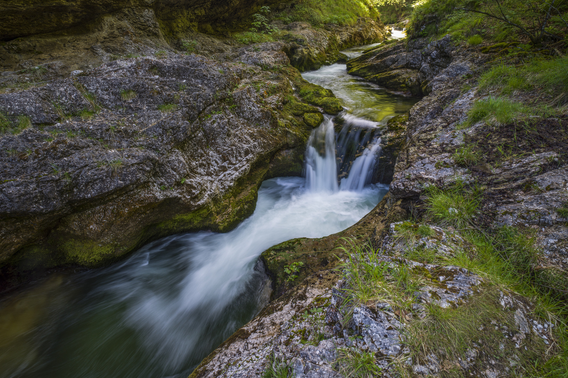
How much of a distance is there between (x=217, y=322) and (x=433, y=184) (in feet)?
13.3

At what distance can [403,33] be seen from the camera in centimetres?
2116

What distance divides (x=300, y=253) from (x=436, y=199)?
2141 mm

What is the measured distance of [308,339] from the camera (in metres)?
2.04

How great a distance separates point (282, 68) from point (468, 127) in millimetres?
6211

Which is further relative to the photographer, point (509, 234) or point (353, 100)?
point (353, 100)

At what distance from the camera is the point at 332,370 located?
1775 millimetres

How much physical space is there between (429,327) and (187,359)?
11.5 feet

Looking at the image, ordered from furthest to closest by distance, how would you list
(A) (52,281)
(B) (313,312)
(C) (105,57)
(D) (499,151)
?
(C) (105,57), (A) (52,281), (D) (499,151), (B) (313,312)

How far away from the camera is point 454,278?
6.92 feet

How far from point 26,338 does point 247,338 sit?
3.78m

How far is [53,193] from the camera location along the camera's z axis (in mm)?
3473

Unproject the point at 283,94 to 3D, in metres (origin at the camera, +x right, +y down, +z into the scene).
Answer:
(-0.03, -2.86, 6.93)

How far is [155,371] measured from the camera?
342cm

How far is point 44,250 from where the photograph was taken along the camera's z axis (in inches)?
157

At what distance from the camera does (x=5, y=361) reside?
327 centimetres

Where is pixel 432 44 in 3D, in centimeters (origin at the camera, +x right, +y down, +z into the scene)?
(502, -494, 792)

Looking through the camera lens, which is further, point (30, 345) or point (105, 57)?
point (105, 57)

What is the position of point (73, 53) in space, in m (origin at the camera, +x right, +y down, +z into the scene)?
(-4.87, -3.15, 5.13)

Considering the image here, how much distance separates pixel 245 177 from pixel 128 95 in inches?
115

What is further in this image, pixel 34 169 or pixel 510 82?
pixel 510 82

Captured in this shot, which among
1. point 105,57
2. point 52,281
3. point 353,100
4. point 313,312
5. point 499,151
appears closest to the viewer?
point 313,312

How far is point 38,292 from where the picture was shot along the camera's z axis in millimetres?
3971
